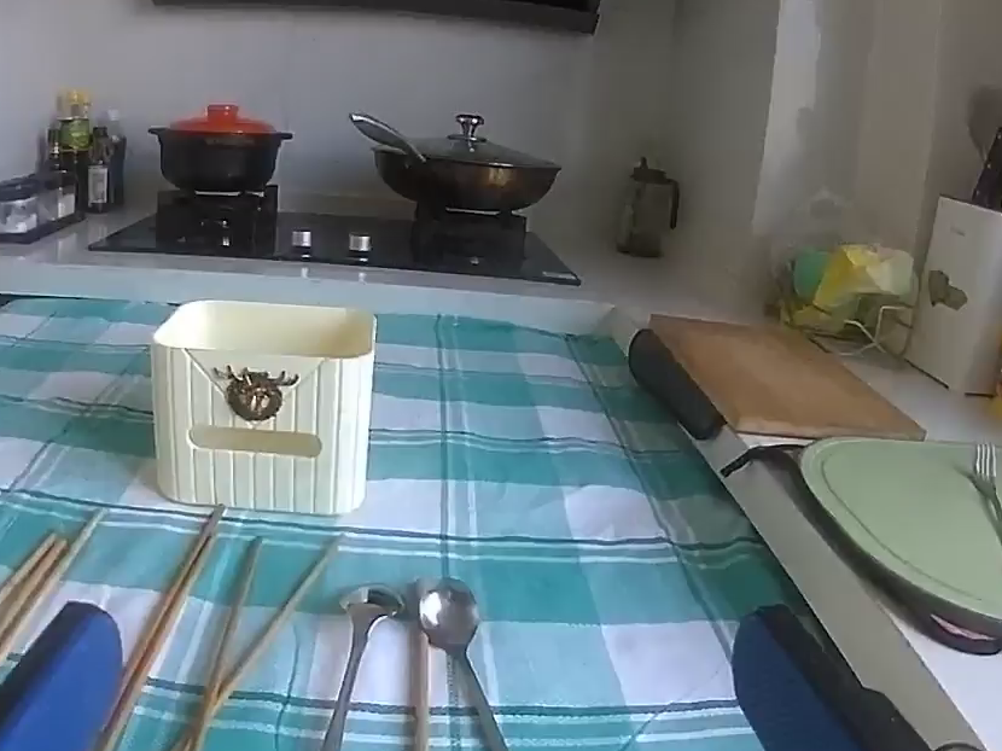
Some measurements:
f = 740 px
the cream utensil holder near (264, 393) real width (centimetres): 15.6
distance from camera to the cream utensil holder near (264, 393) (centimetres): 50.5
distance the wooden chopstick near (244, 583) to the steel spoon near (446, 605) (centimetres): 12.9
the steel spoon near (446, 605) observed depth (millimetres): 426
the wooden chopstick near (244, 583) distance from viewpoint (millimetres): 449
